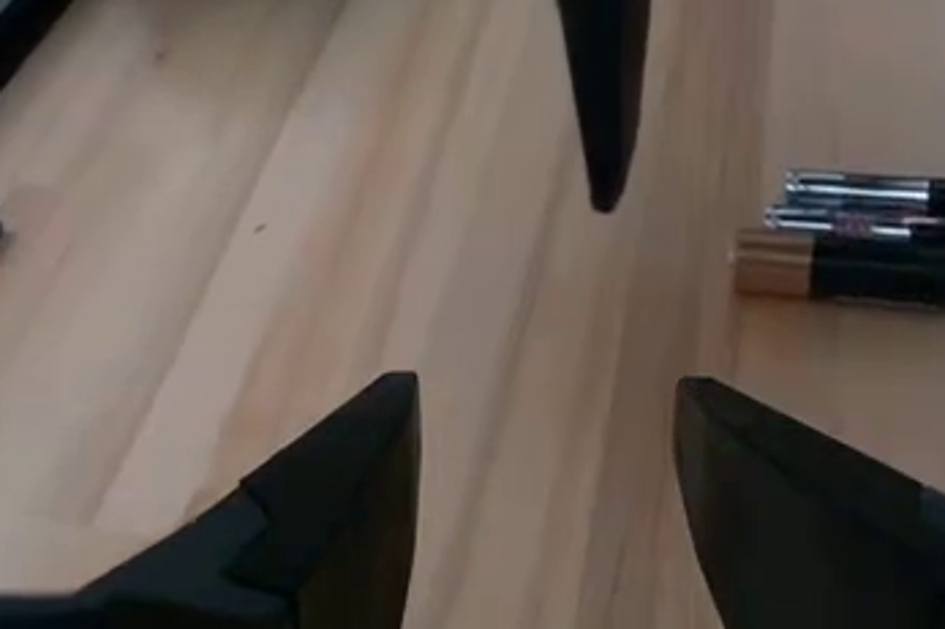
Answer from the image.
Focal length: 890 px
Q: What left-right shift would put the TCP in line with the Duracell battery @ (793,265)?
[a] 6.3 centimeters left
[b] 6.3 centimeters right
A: b
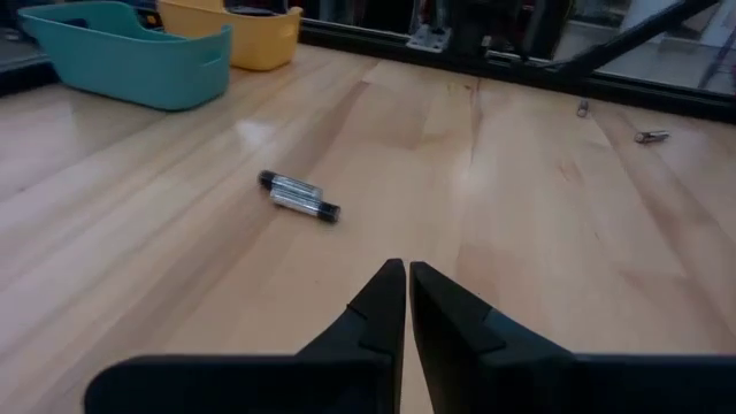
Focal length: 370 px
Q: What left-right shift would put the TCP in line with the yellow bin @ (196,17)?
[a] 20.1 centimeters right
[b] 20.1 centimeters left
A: b
